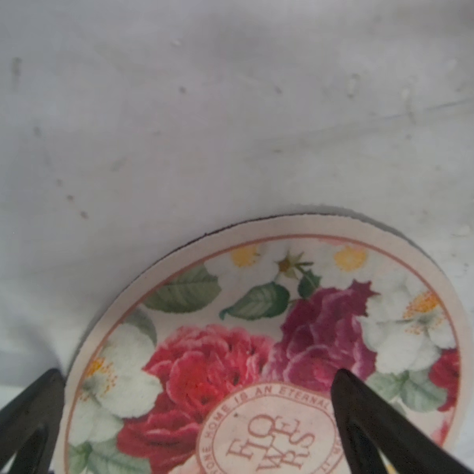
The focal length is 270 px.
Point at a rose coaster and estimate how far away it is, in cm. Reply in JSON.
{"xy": [211, 356], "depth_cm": 9.8}
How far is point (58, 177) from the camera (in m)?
0.08
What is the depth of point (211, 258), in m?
0.09
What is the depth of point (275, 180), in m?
0.08
